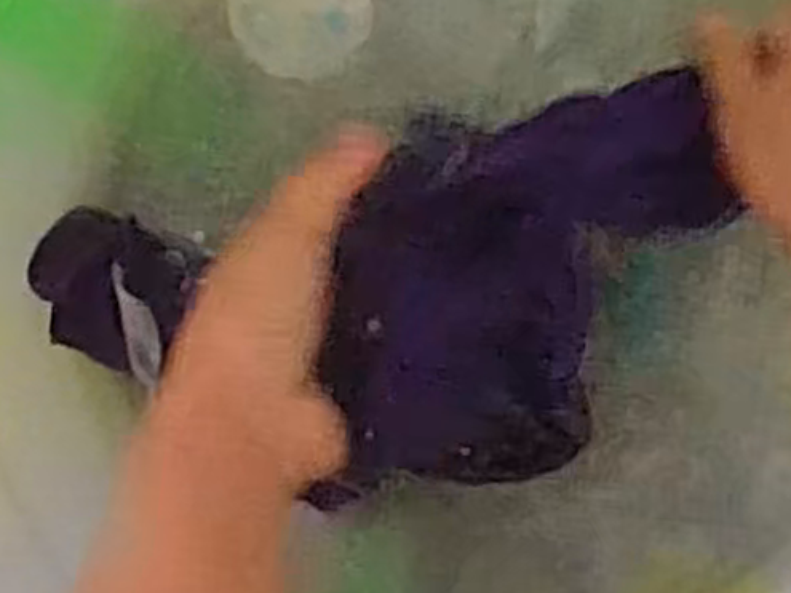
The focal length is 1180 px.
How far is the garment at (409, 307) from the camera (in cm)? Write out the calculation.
Endpoints: (51, 343), (727, 166)
Physical size ≈ 27.7 cm
Size in pixels = sqrt((727 - 51)^2 + (343 - 166)^2) = 699 px
Distance = focal length * physical size / size in pixels = 1180 * 27.7 / 699 = 46.8 cm
